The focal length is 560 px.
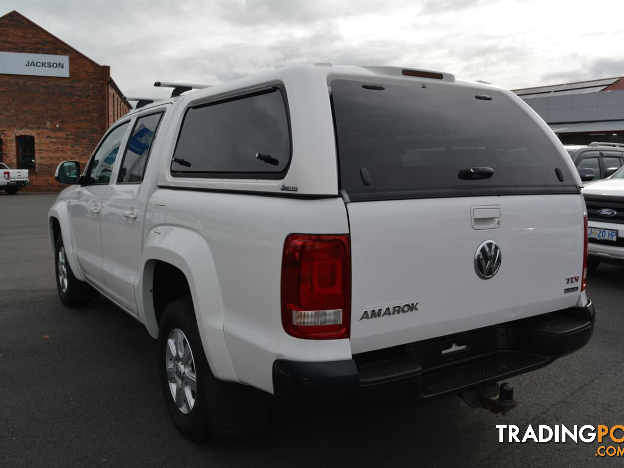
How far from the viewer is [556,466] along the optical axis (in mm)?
2902

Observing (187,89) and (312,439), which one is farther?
(187,89)

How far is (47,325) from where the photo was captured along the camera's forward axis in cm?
531

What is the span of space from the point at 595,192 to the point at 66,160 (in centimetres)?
3129

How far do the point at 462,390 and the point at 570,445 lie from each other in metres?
1.02

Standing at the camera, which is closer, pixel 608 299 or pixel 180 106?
pixel 180 106

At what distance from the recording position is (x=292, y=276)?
7.54ft

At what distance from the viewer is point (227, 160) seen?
118 inches

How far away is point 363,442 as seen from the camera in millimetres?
3129

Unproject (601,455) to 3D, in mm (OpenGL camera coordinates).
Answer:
(1566, -1199, -3021)

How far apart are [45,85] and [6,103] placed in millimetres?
2299

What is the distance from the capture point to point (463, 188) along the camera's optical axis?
8.84 feet

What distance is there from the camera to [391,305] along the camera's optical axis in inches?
96.1

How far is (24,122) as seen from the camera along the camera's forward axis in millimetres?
31621

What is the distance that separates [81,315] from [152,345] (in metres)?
1.35

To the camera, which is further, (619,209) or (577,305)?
(619,209)

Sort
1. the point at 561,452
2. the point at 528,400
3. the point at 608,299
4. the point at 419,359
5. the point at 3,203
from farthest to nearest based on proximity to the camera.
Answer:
the point at 3,203
the point at 608,299
the point at 528,400
the point at 561,452
the point at 419,359

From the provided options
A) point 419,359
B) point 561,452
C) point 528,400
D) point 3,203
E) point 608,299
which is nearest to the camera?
point 419,359

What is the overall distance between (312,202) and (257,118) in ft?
2.39

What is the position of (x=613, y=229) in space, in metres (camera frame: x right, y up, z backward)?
(3.59, 0.05, -6.64)

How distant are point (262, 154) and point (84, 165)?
29.5 metres

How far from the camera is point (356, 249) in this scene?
231cm

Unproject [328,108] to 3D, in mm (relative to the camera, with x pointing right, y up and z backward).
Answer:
(74, 559, -2484)
